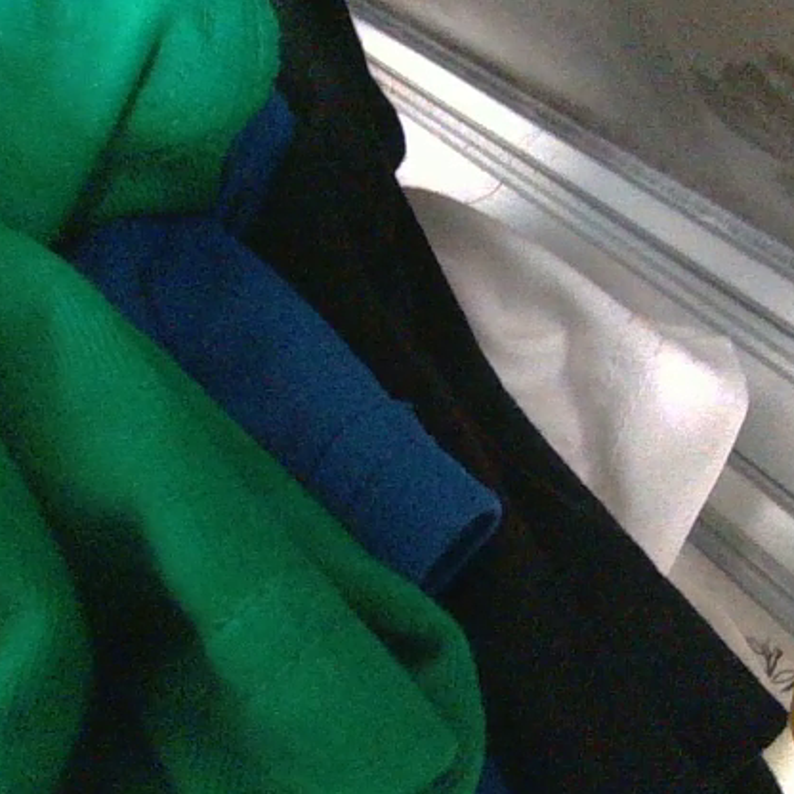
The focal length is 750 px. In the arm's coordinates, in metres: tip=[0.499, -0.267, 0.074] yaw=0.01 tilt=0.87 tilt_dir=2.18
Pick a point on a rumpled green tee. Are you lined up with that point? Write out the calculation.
Rumpled green tee: at (29, 424)
Where the gripper would land if it went straight down: (425, 688)
Gap right in the image: about -0.010 m
Gap up in the image: about 0.027 m
Image right, in the arm's axes = (cos(yaw), sin(yaw)) = (cos(0.01), sin(0.01)) = (1.000, 0.010)
Image up, in the arm's axes = (-sin(yaw), cos(yaw)) = (-0.010, 1.000)
Move = gap right * image right + gap up * image up = -0.010 * (1.000, 0.010) + 0.027 * (-0.010, 1.000) = (-0.010, 0.027) m
Goal = tip + move = (0.499, -0.267) + (-0.010, 0.027) = (0.489, -0.240) m
Length of the move = sqrt((-0.010)^2 + 0.027^2) = 0.029 m
Lined up (within 0.02 m)? 0.029 >= 0.02, so no
